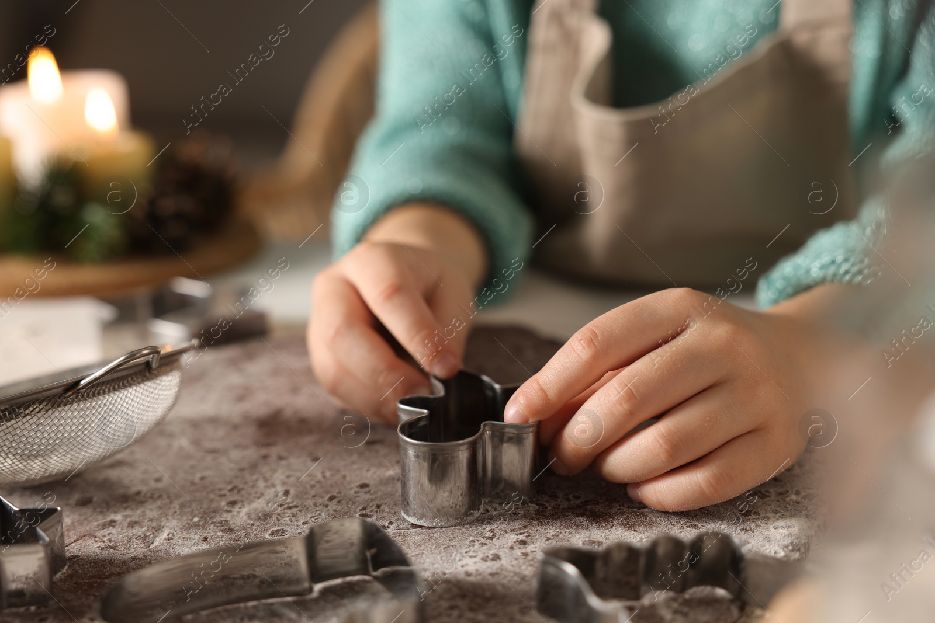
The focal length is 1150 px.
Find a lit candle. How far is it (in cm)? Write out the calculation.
Location: (112, 156)
Edge pixels: (98, 89), (124, 210)
Size in the image = √((124 − 98)² + (210 − 89)²) = 124 px
True size ≈ 6.8 cm
Depth = focal length × true size / size in the image = 1150 × 6.8 / 124 = 63.1 cm
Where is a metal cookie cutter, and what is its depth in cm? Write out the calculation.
Location: (462, 451)
Edge pixels: (436, 524), (488, 378)
Size in the image = √((488 − 436)² + (524 − 378)²) = 155 px
True size ≈ 4.8 cm
Depth = focal length × true size / size in the image = 1150 × 4.8 / 155 = 35.6 cm
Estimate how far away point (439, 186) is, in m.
0.532
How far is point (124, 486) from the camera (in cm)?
38.2
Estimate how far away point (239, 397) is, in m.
0.451
